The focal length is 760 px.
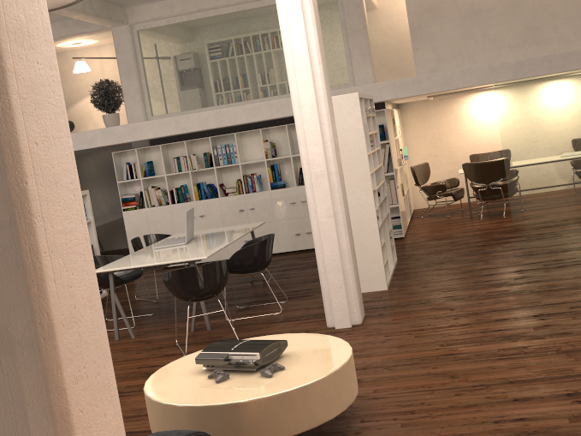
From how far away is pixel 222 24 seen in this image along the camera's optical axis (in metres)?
15.2

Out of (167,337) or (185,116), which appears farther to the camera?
(185,116)

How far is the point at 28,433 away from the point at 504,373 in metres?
4.81

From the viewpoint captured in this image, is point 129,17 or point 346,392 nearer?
point 346,392

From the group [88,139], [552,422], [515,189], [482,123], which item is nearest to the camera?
[552,422]

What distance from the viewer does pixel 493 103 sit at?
17978 millimetres

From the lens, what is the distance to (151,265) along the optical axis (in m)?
9.70

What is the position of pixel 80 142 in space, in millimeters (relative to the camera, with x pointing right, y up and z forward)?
(-4131, 1483, 15053)

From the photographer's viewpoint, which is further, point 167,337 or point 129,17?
point 129,17

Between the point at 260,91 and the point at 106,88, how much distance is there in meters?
3.69

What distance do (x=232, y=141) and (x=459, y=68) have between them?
4.73 meters

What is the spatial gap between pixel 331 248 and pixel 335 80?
7004 millimetres

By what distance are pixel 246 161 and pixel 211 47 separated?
2.43 meters

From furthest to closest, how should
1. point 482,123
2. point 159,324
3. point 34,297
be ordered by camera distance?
point 482,123 → point 159,324 → point 34,297

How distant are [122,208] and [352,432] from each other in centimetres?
1065

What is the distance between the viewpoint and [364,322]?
8.84 meters

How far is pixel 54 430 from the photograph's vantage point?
245cm

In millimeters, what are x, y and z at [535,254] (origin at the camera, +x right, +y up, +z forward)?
(3588, -540, 11012)

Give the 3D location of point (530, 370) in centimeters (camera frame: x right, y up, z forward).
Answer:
(203, -129, 639)

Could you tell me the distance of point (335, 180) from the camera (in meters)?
8.59

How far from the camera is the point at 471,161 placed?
1753cm

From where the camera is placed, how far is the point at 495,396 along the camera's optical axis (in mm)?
5967

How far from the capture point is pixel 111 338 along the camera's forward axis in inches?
400
